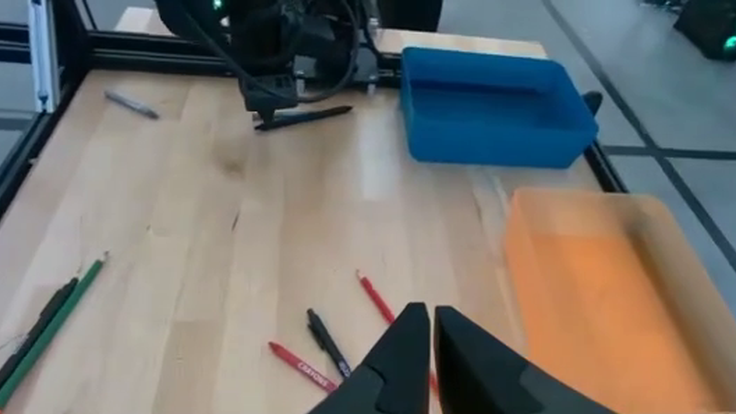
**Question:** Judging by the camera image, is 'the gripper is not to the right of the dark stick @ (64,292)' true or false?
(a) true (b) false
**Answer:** (b)

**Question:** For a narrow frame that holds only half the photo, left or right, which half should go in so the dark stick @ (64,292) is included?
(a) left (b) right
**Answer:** (a)

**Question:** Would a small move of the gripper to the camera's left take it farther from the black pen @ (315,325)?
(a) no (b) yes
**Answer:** (a)

